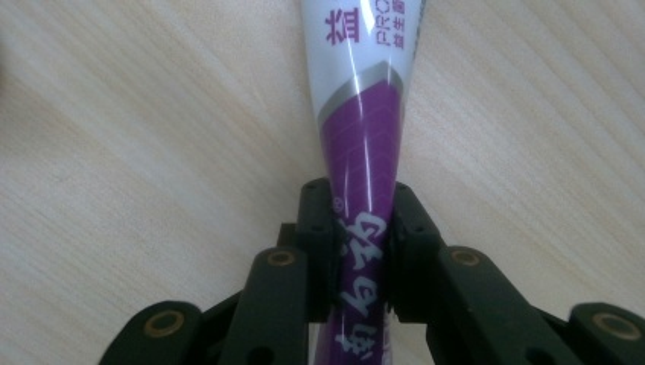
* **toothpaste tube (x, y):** (364,130)
